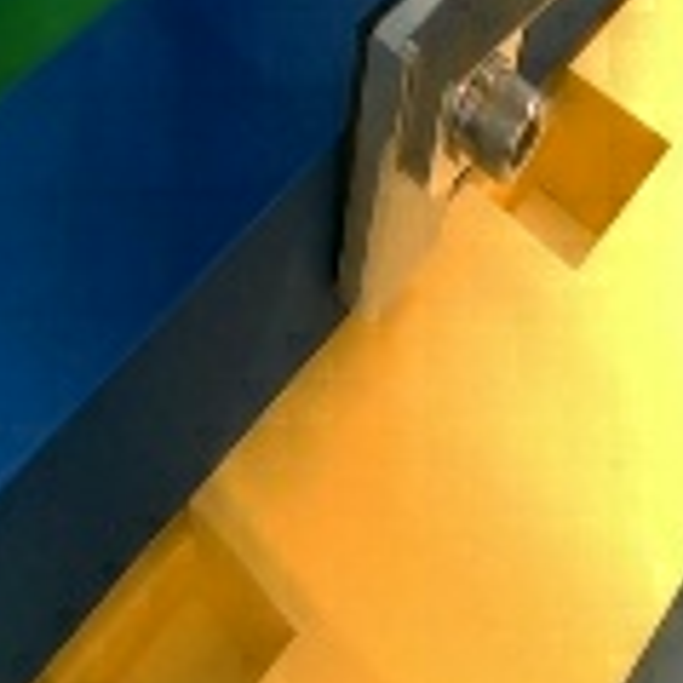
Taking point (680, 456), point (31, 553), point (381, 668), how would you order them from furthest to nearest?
point (680, 456)
point (381, 668)
point (31, 553)

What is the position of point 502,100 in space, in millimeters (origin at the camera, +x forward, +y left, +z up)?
(109, -19, 21)

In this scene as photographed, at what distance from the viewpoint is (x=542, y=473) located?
0.460 ft

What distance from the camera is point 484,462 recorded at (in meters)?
0.140

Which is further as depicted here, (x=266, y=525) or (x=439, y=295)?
(x=439, y=295)

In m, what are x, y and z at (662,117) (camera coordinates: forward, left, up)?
(0.178, -0.060, 0.032)

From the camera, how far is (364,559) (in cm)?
13.1

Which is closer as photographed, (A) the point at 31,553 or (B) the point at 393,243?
(A) the point at 31,553

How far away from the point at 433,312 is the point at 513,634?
4.3 cm

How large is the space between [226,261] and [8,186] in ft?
0.093

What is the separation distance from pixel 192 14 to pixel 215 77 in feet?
0.036

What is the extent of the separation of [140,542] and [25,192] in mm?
39

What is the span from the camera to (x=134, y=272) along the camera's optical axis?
103mm

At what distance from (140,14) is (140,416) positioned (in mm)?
46

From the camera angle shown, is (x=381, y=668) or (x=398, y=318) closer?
(x=381, y=668)

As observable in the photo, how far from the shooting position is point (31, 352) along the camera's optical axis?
0.096 m

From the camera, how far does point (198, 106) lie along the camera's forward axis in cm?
11.7

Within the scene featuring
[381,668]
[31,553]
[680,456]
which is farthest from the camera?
[680,456]

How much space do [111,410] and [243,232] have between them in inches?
0.89

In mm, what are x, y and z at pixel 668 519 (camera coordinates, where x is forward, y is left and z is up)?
(139, -48, -20)

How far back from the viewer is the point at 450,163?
0.119 metres

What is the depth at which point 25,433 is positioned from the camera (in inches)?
3.59

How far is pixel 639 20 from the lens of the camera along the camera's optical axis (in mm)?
192
